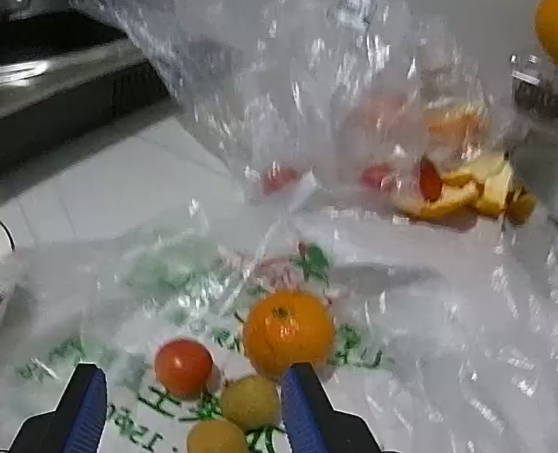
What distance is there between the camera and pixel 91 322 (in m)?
0.24

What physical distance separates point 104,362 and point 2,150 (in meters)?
0.23

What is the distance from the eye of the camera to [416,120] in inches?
13.18

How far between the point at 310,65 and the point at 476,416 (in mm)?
254

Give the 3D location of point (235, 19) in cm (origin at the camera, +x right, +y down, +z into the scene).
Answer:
(-2.7, -15.2, 32.1)

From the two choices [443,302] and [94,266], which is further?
[94,266]

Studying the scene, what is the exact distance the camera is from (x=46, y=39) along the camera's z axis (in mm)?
413

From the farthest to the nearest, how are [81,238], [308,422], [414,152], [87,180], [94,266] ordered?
[87,180]
[414,152]
[81,238]
[94,266]
[308,422]

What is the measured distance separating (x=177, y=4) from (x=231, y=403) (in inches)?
11.10

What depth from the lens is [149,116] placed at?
491 millimetres

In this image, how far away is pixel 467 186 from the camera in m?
0.35

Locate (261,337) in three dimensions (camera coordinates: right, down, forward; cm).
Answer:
(-0.8, 5.1, 21.3)

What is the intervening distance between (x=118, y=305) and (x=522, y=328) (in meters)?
0.23

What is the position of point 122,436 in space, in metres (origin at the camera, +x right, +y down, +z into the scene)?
(-0.069, 0.097, 0.191)

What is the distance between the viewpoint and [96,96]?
0.42 metres

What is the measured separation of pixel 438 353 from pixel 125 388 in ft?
0.50

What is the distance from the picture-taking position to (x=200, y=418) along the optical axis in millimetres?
206

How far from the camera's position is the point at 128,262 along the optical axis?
0.840 ft

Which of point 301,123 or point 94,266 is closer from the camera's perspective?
point 94,266

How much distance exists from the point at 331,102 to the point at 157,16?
216 mm

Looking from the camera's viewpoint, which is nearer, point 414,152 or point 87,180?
point 414,152

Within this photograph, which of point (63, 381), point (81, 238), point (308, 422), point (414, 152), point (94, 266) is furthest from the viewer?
point (414, 152)

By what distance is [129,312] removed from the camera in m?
0.25
